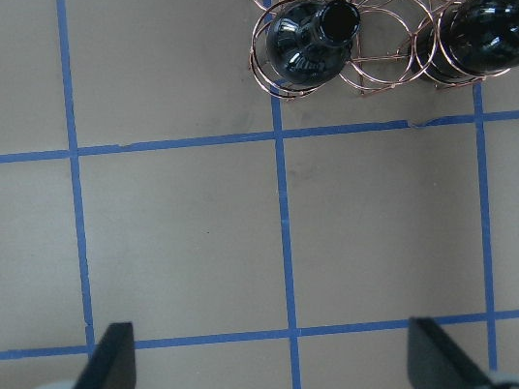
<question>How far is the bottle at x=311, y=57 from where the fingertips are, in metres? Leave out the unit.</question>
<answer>0.241</answer>
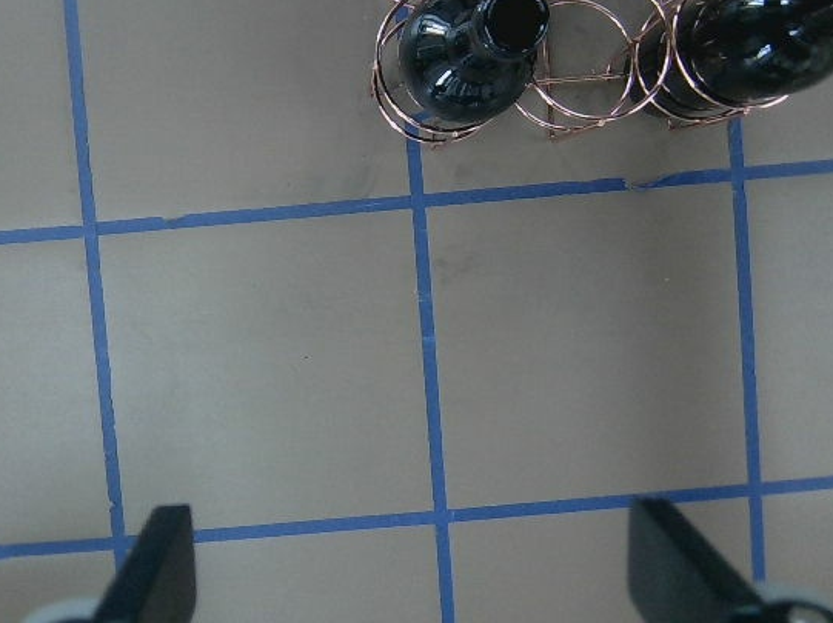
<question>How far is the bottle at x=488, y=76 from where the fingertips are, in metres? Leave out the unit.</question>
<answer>0.238</answer>
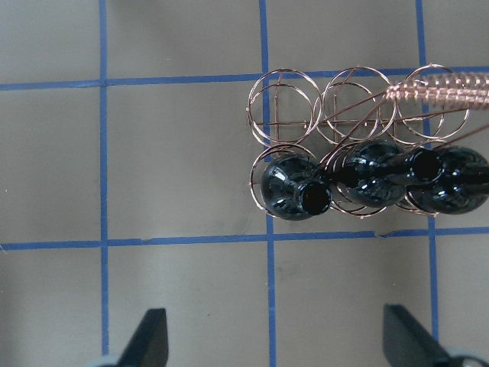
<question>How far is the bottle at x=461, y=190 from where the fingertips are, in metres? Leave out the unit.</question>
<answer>0.275</answer>
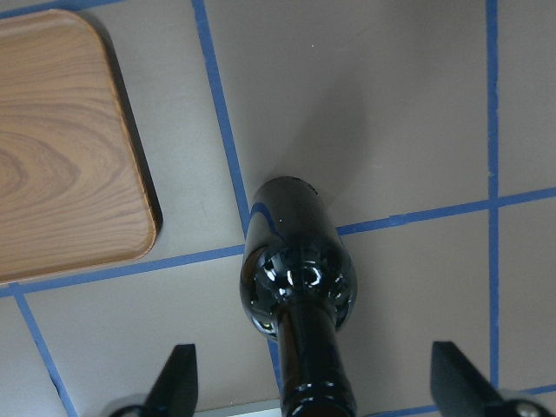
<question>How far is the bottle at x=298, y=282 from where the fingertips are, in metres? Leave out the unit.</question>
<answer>0.059</answer>
